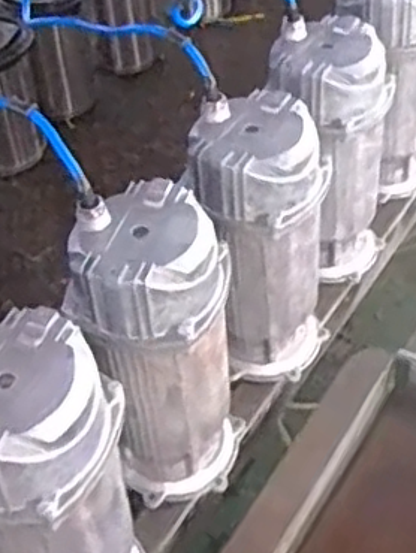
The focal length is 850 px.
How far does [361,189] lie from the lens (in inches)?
37.87

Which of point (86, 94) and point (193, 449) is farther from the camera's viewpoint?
point (86, 94)

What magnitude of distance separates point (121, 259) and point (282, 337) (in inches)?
12.11

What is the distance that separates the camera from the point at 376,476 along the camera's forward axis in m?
0.966

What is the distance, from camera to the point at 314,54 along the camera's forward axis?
2.867 feet

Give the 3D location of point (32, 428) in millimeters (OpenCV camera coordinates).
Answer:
(-116, 97, 571)

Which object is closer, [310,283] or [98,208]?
[98,208]

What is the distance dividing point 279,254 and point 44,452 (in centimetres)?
32.9

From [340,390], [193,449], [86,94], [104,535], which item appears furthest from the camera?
[86,94]

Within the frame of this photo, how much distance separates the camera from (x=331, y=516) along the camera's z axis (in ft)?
3.148

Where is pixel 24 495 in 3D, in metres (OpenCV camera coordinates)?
(-0.122, 0.143, 0.584)

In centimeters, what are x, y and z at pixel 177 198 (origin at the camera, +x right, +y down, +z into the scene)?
(-2.6, -6.7, 71.5)

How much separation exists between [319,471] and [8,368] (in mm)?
394

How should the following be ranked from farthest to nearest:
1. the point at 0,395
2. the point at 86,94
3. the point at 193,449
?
1. the point at 86,94
2. the point at 193,449
3. the point at 0,395

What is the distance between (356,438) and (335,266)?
21.1 centimetres

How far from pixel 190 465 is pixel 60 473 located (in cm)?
26.8

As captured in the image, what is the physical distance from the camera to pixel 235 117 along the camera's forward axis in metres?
0.787

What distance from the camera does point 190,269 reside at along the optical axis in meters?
0.669

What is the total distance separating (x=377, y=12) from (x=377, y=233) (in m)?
0.290

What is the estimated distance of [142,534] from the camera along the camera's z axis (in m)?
0.856

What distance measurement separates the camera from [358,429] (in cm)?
94.2

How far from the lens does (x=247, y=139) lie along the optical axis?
771 millimetres

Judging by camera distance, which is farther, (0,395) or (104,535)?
(104,535)
